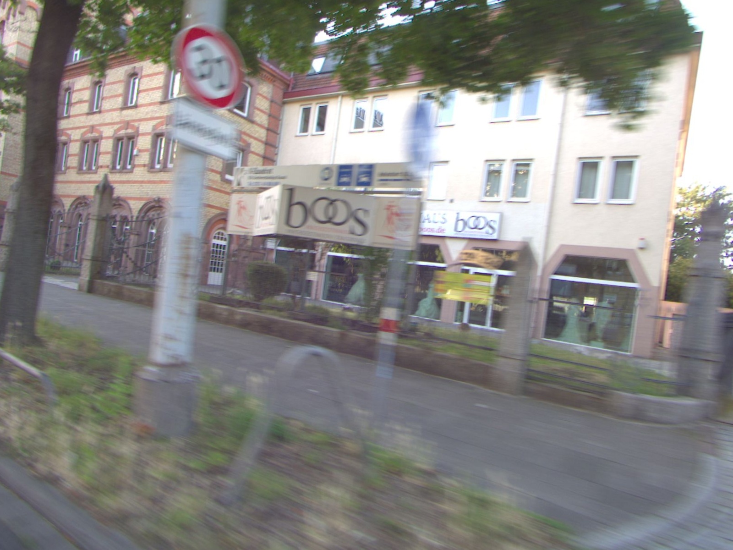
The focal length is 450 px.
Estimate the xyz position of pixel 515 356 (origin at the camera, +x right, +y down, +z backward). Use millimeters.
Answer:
(2032, 1072, -6035)

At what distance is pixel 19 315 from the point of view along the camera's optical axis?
17.3 feet

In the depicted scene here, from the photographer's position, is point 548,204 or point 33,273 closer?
point 33,273

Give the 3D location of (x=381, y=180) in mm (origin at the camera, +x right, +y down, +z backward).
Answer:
(321, -1860, -9355)

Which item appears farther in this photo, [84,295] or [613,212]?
[613,212]

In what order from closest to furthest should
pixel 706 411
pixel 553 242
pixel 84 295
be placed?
pixel 706 411 → pixel 84 295 → pixel 553 242

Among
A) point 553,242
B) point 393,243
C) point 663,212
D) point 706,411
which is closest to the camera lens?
point 706,411

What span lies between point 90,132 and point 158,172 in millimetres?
7068

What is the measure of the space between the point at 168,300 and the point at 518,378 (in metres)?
8.07

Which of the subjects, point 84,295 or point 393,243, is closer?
point 393,243

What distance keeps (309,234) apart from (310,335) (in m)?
2.29

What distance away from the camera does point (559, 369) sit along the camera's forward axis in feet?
22.5

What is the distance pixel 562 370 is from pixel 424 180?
180 inches

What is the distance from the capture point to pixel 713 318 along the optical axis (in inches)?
225

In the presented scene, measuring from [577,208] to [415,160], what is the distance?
46.9ft

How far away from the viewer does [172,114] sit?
3309 millimetres

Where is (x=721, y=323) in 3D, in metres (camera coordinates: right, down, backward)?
(4.62, 0.61, -5.67)

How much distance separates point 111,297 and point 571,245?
1449cm

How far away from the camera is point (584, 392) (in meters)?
5.67

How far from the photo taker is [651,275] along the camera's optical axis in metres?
14.4

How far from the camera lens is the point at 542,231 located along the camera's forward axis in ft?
53.9

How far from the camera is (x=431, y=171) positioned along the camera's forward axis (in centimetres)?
379

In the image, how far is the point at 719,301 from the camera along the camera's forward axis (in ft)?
18.7
